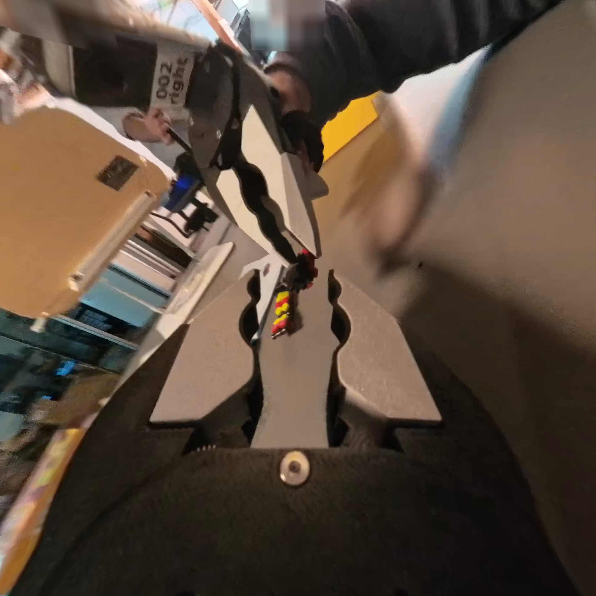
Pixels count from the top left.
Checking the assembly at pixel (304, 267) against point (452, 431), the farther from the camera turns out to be the assembly at pixel (304, 267).
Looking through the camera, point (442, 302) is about 15cm away.
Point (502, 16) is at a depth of 22cm.
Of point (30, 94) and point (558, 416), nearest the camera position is point (558, 416).
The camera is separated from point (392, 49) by 22cm.
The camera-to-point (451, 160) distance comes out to 20cm.
